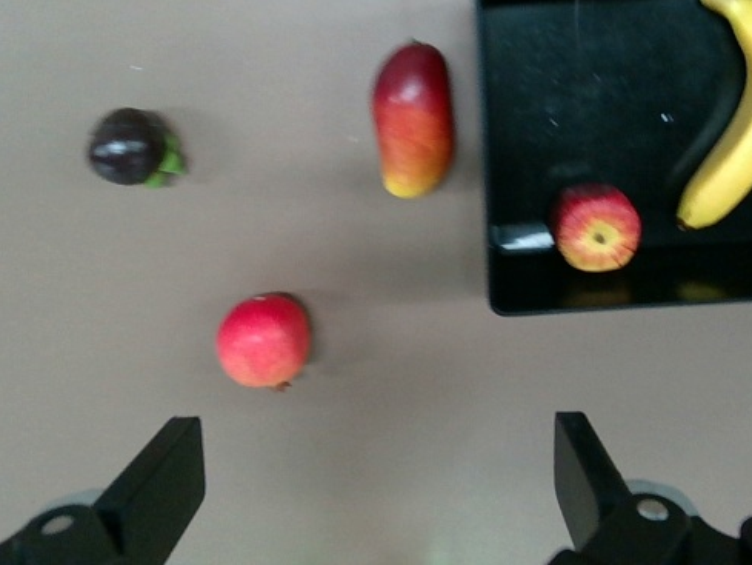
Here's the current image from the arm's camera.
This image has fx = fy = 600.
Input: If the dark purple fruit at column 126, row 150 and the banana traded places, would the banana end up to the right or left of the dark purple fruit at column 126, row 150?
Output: left
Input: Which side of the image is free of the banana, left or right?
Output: left
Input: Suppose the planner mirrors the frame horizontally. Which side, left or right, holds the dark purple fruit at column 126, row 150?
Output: right
